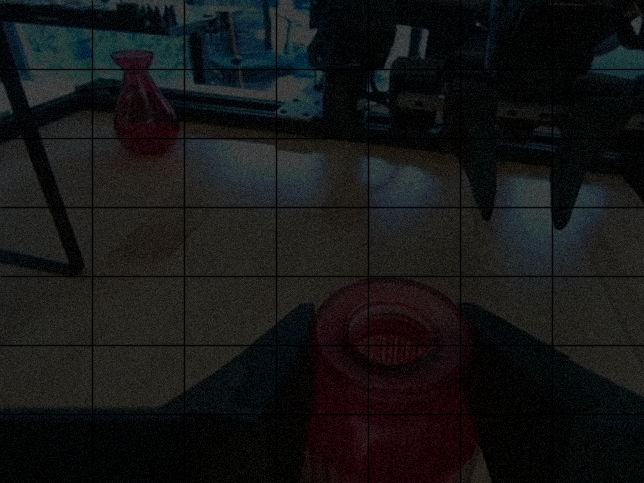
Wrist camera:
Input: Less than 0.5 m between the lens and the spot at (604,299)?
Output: yep
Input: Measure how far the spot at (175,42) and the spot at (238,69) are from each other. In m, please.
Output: 0.341
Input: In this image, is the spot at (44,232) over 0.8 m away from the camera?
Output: nope
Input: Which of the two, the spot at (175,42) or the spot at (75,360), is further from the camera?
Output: spot at (175,42)
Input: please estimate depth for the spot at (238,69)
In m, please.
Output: 2.297
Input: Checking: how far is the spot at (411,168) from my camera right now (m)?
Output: 0.487
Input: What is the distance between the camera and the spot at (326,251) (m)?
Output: 0.349
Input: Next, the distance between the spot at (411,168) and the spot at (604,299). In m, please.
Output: 0.244
